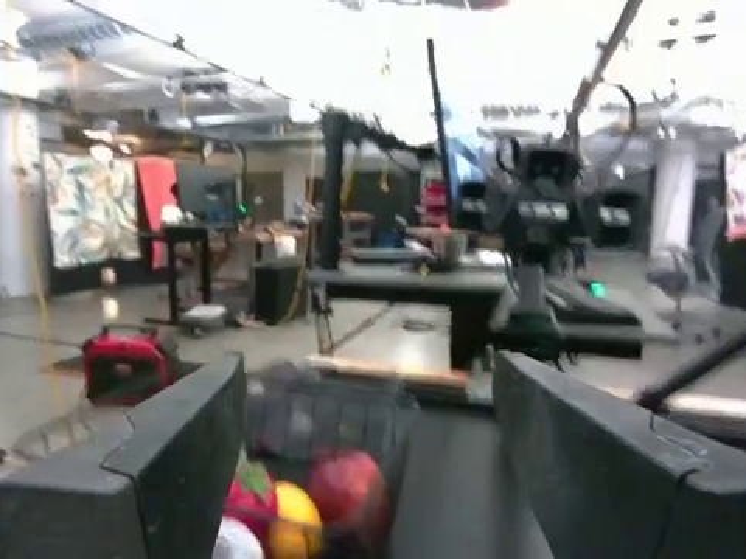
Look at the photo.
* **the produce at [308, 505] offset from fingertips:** 2.7 centimetres left, 28.2 centimetres down and 25.6 centimetres forward
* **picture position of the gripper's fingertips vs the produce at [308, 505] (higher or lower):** higher
